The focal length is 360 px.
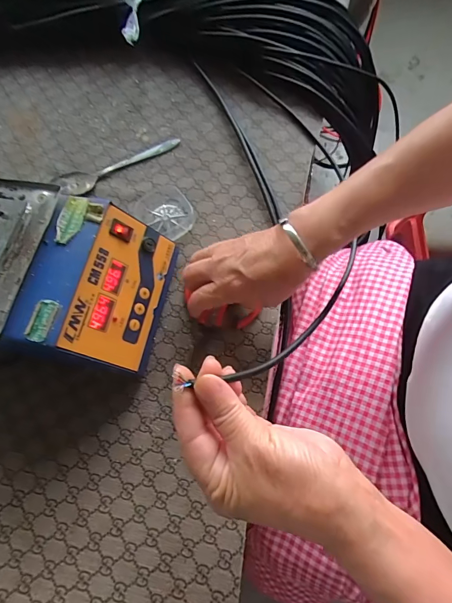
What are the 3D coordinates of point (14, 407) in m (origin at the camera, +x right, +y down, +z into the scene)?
(-0.197, 0.098, 0.339)

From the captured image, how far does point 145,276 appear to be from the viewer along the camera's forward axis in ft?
1.115

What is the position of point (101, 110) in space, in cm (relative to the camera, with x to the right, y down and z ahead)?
(-15.2, -23.4, 44.6)

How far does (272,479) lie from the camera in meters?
0.184

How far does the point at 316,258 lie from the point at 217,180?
0.178 m

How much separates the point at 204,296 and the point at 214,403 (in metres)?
0.122

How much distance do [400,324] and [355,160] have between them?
0.721 feet

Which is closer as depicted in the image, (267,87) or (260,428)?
(260,428)

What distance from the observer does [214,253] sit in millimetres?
324

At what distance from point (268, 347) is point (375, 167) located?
0.178m

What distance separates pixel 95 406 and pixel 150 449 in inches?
2.58

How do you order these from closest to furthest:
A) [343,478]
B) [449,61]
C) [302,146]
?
[343,478], [302,146], [449,61]

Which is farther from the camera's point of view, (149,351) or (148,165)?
(148,165)

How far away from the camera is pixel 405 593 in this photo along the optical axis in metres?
0.172

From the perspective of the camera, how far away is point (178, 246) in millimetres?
395

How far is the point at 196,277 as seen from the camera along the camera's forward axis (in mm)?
326

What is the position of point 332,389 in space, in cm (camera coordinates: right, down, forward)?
(10.7, 8.9, 36.7)

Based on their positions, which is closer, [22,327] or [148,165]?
[22,327]

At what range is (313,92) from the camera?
41.9 cm

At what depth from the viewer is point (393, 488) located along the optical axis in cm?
31.6

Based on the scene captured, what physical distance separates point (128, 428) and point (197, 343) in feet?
0.328

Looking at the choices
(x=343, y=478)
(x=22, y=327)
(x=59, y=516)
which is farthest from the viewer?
(x=59, y=516)

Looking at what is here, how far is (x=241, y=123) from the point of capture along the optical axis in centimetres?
42.9
